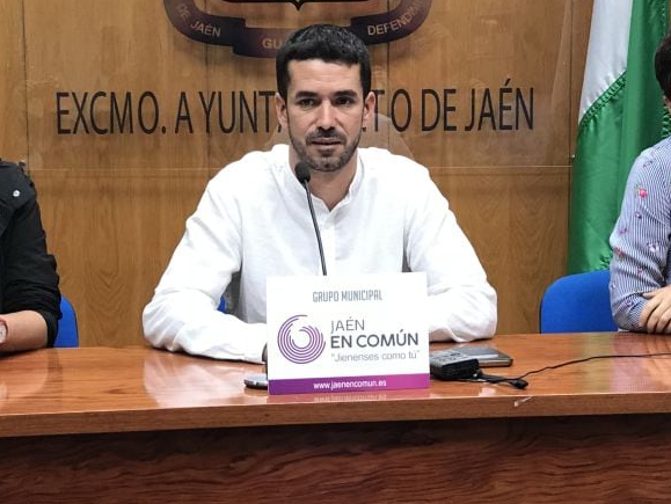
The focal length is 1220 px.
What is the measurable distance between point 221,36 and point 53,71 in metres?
0.51

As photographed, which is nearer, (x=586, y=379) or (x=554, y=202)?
(x=586, y=379)

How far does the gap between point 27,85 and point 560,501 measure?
237cm

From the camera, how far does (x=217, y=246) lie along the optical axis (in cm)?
245

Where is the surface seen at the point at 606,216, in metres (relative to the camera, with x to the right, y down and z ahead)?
(0.78, -0.10, 3.49)

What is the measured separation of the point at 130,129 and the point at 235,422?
6.82ft

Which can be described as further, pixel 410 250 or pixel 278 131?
pixel 278 131

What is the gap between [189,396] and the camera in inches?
70.2

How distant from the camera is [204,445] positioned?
1727 mm

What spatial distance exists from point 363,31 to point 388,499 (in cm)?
210

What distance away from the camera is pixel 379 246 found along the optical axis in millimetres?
2539

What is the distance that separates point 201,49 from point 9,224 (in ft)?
4.32

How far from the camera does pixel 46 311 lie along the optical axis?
239 cm

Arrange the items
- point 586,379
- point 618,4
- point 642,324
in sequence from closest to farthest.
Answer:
1. point 586,379
2. point 642,324
3. point 618,4

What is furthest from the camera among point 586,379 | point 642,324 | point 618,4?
point 618,4

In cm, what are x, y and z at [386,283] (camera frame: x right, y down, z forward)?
(8, 5, 184)

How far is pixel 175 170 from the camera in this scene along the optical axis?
12.0 ft

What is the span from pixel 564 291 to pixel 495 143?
3.71 feet

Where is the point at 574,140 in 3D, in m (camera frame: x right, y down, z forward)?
(0.72, -0.34, 3.67)

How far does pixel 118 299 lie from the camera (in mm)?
3736

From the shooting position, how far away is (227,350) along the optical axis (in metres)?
2.10

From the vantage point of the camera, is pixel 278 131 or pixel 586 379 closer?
pixel 586 379

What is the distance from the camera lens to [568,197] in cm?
371
